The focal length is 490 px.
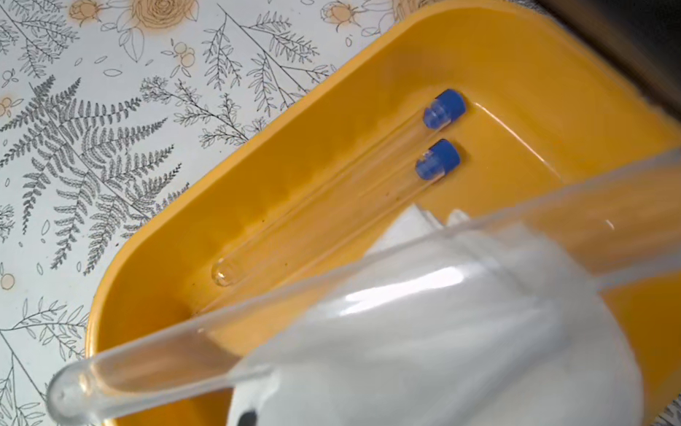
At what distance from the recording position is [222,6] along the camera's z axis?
0.26 metres

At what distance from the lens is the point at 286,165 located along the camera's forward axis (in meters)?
0.23

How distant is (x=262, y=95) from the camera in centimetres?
25.3

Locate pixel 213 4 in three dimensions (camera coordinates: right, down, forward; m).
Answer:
(-0.071, -0.109, 0.257)

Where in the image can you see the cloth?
(467, 400)

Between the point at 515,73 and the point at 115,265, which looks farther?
the point at 515,73

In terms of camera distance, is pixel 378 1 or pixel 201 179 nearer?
pixel 201 179

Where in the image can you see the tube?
(316, 316)

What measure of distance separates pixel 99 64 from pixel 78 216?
0.08 m

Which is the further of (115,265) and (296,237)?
(296,237)

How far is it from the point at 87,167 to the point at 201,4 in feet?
0.34

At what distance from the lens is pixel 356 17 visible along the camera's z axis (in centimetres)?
27.6

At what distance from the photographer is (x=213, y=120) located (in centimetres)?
24.5

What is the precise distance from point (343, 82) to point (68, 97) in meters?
0.15

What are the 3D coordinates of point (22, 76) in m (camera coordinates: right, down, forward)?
(-0.173, -0.068, 0.237)

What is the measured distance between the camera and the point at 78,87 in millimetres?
238

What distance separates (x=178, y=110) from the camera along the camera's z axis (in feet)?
0.80

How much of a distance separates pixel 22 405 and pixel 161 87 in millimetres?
157

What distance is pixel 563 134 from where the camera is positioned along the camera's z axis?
260mm
